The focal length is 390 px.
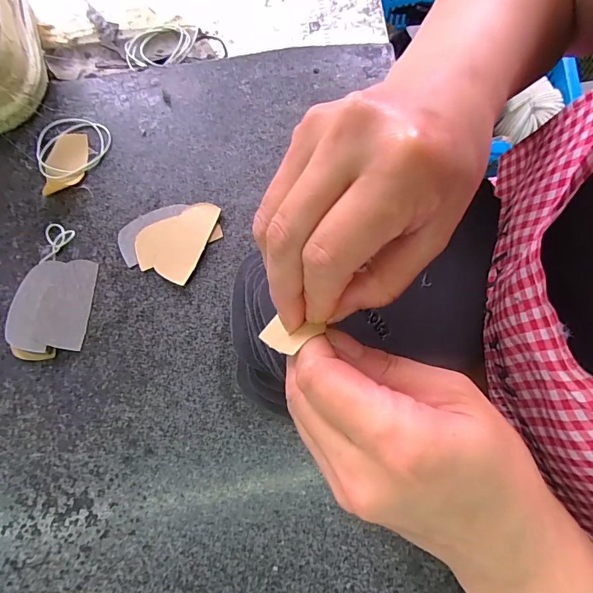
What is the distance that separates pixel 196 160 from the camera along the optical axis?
33.2 centimetres

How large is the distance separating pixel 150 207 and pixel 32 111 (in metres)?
0.14

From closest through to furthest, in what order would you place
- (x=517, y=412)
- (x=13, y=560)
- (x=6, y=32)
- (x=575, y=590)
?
(x=575, y=590), (x=517, y=412), (x=13, y=560), (x=6, y=32)

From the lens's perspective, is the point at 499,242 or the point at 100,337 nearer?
the point at 499,242

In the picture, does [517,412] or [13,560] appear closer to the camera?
[517,412]

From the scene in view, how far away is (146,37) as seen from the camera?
386 mm

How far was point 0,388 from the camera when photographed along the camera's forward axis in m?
0.29

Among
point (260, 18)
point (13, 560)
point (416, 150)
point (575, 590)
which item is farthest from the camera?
point (260, 18)

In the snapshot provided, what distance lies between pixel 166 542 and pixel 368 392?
0.705 ft

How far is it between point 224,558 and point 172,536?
0.128 ft

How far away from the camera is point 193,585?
260 mm

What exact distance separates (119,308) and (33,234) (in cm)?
10.1

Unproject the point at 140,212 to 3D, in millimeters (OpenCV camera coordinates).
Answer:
(-130, -70, 323)

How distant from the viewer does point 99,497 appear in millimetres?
275

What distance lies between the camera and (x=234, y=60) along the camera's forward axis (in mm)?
356

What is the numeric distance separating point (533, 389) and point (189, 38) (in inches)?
16.03

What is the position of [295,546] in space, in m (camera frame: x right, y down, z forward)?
(-0.001, 0.170, 0.264)

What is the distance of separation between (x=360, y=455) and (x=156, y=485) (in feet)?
0.64

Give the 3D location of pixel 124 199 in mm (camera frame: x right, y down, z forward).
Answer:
(-145, -82, 326)

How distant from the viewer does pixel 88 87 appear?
13.91 inches

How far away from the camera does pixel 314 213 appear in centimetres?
14.1

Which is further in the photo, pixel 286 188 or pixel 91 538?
pixel 91 538

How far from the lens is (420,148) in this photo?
12.5 cm
